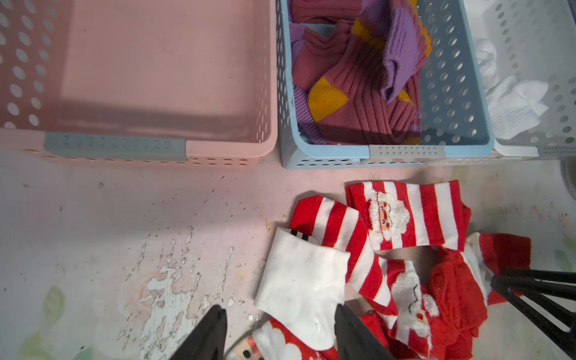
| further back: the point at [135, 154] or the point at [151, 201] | The point at [151, 201]. |
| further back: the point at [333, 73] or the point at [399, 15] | The point at [333, 73]. |
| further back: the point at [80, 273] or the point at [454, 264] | The point at [454, 264]. |
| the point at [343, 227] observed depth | 224 mm. |
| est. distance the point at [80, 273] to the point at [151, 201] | 82 mm. |
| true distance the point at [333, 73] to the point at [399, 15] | 79 mm. |
